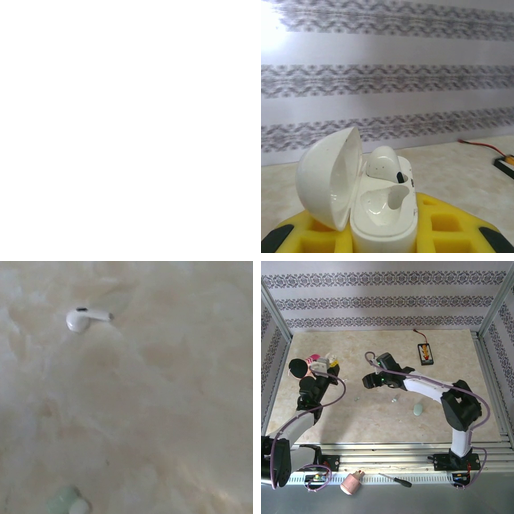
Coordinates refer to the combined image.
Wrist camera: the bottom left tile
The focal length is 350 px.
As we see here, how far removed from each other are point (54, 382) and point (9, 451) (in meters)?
0.059

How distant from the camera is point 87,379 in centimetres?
24.8

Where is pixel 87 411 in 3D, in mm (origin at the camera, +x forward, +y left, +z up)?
(240, 27, -17)

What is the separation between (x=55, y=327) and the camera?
27.4cm

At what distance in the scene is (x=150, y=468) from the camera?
21.1 cm

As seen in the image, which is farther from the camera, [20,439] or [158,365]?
[20,439]

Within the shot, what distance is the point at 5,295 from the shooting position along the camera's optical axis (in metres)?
0.306

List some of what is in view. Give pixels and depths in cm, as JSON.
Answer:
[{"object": "loose earbud", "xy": [87, 318], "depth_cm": 25.9}]

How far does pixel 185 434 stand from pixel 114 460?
4.9 cm

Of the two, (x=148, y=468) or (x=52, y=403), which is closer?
(x=148, y=468)

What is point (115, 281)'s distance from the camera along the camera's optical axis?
266mm

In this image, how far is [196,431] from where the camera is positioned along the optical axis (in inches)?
8.16

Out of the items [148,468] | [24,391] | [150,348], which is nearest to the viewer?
[148,468]

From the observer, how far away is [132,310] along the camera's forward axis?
25.2cm

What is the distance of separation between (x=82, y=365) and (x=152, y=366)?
53 millimetres

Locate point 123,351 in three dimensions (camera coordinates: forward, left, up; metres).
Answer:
(0.244, 0.002, 0.025)

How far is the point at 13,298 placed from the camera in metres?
0.302

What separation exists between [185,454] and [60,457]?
0.087m
